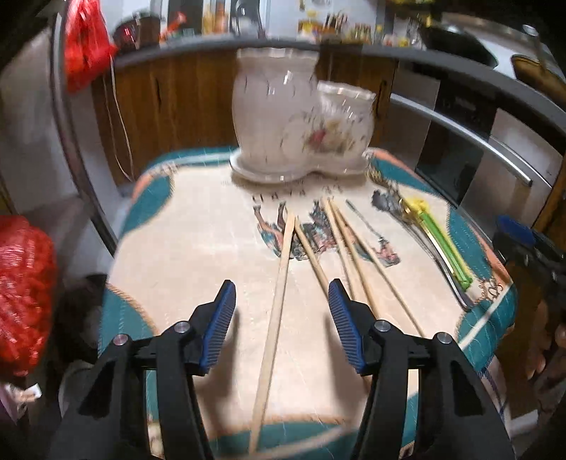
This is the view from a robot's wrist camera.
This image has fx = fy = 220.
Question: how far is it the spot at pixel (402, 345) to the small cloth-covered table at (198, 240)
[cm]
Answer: Around 17 cm, point to point.

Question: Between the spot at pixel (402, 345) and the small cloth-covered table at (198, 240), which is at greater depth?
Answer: That would be the small cloth-covered table at (198, 240).

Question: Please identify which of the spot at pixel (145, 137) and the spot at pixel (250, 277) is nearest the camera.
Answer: It's the spot at pixel (250, 277).

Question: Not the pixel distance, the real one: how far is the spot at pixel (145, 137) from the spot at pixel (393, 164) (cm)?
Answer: approx 109 cm

